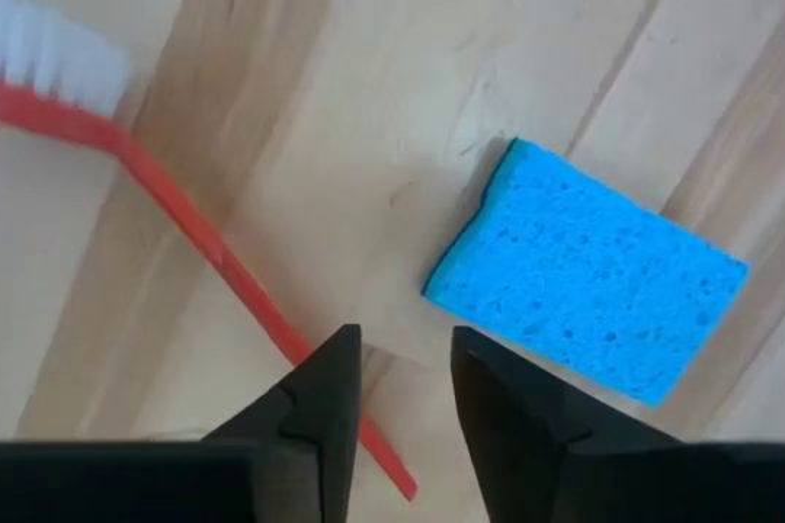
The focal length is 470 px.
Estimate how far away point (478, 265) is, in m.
0.159
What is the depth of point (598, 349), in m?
0.173
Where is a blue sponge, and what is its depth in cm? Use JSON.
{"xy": [588, 284], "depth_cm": 16.7}
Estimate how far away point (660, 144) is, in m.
0.171
